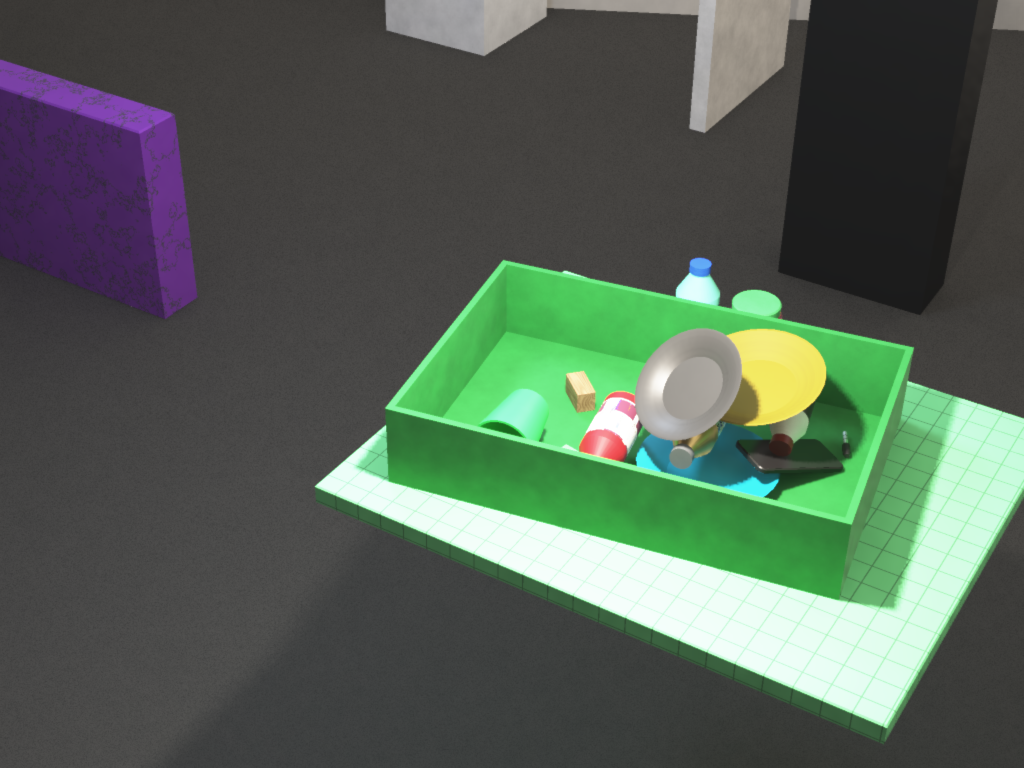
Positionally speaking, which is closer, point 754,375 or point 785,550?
point 785,550

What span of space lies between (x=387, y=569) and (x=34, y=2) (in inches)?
123.91

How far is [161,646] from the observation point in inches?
113.87

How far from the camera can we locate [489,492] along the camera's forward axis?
2.049 m

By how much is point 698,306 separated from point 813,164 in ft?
5.386

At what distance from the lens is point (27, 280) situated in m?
3.921

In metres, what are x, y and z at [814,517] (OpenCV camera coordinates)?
(0.355, 0.157, 1.874)

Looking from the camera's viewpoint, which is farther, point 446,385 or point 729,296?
point 729,296

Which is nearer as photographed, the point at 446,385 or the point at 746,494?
the point at 746,494

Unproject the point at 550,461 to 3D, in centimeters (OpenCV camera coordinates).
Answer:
(4.8, 9.6, 198.2)

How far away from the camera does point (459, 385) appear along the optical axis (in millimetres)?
2258

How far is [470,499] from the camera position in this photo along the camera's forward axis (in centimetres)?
206.9

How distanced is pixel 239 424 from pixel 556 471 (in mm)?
1593

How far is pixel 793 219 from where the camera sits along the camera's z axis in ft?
12.719

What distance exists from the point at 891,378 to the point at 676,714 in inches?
33.47

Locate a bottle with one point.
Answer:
[613, 428]

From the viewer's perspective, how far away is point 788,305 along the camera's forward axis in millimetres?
3855

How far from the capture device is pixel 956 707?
9.140ft
